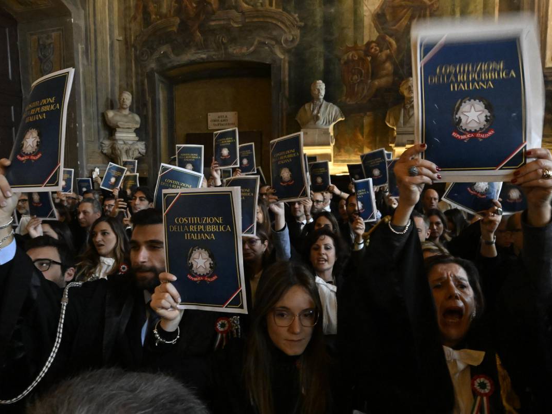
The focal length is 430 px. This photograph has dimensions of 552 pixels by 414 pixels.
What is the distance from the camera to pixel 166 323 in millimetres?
1622

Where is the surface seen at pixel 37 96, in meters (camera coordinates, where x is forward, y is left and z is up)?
(1.75, 0.98, 0.45)

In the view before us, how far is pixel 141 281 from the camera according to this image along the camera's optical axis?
5.91 ft

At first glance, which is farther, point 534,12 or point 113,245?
point 534,12

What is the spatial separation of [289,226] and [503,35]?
3.64 m

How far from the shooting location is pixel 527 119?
1250mm

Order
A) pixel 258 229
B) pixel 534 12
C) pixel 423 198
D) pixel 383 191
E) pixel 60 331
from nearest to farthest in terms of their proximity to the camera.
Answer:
1. pixel 60 331
2. pixel 258 229
3. pixel 423 198
4. pixel 383 191
5. pixel 534 12

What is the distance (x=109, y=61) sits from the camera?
35.0ft

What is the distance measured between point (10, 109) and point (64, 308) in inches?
389

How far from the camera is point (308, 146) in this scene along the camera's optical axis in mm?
9218

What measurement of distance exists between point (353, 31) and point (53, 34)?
6.91m

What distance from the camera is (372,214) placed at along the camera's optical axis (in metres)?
4.33

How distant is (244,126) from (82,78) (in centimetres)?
406

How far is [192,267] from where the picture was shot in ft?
5.34

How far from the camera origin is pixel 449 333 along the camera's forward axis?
5.38ft

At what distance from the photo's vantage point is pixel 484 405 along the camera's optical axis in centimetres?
145

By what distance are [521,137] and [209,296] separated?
117cm

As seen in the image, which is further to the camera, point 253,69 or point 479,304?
point 253,69

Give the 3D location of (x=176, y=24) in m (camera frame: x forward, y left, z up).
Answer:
(10.44, 2.43, 4.46)

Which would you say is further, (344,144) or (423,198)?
(344,144)

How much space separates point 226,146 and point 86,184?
303 cm

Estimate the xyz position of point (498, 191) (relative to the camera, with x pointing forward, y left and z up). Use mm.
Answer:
(2980, -1555, 105)

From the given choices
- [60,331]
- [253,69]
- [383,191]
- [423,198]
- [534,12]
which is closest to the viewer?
[60,331]
